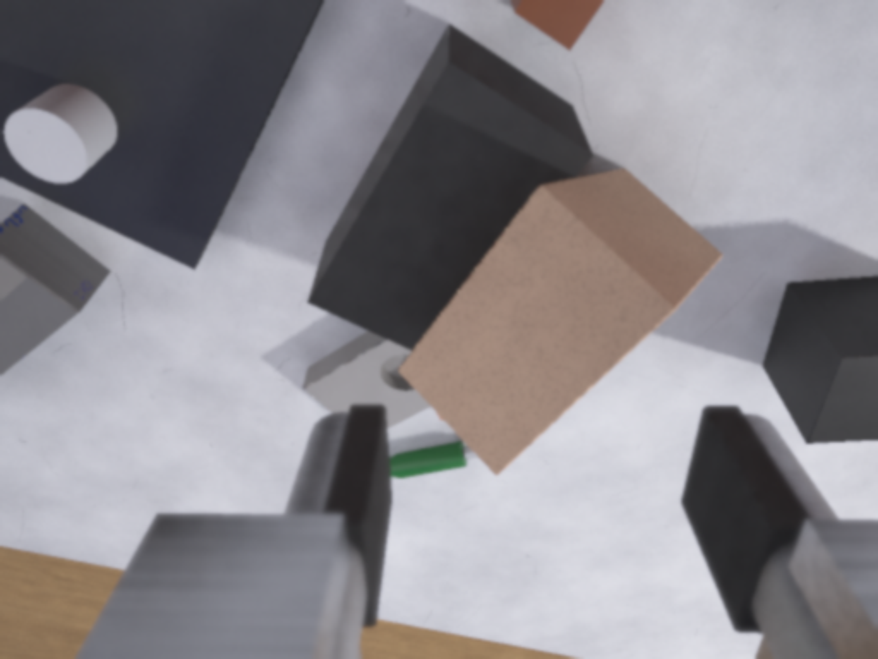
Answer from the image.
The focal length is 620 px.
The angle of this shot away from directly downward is 39 degrees.
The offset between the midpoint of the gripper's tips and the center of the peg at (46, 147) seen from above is 0.135 meters.
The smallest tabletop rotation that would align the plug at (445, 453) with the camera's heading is 71 degrees.
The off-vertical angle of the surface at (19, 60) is 90 degrees.
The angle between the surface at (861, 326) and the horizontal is 90 degrees.
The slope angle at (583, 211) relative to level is 89 degrees.
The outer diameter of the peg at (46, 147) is 0.023 meters.
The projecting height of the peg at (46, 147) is 0.022 meters.
